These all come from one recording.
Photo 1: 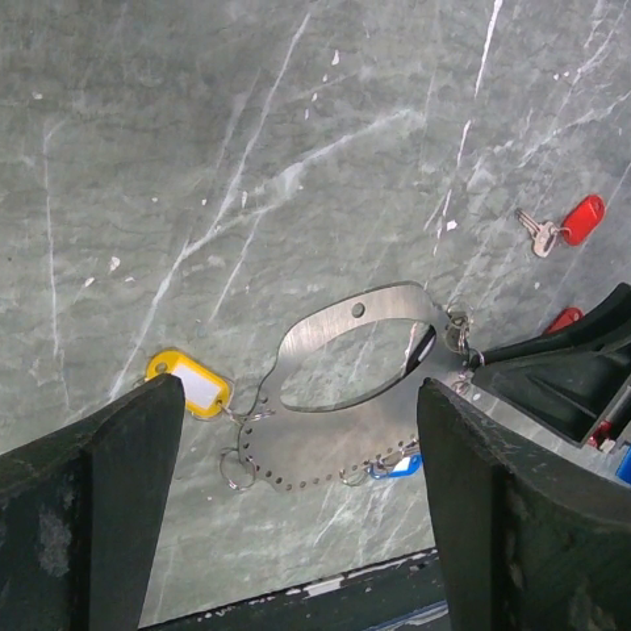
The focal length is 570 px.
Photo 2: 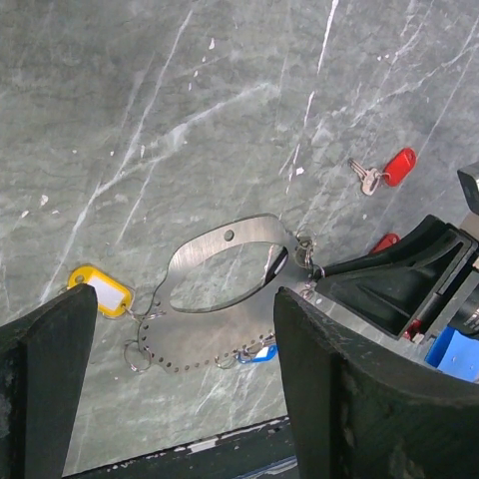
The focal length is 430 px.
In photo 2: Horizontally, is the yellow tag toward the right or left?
left

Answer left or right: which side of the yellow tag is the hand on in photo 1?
right

